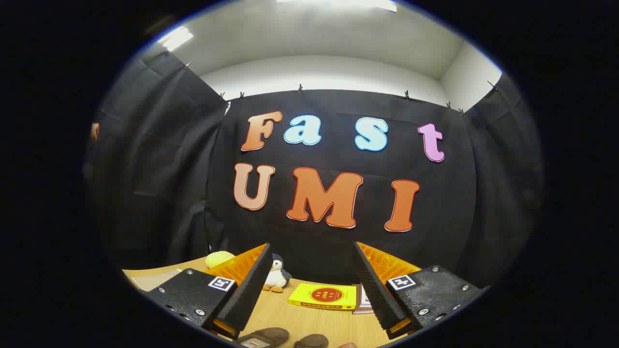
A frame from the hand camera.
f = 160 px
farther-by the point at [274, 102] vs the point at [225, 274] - 93 cm
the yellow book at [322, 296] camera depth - 46 cm
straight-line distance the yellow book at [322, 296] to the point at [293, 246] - 39 cm
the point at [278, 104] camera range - 100 cm
